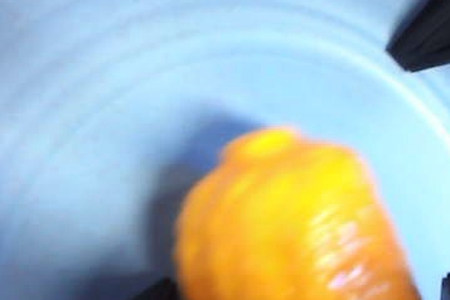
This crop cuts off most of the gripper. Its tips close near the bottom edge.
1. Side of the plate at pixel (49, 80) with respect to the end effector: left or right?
left
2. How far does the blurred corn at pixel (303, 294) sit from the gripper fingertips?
approx. 2.4 cm
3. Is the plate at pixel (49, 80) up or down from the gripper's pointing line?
up
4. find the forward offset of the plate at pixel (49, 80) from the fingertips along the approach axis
approx. 1.9 cm
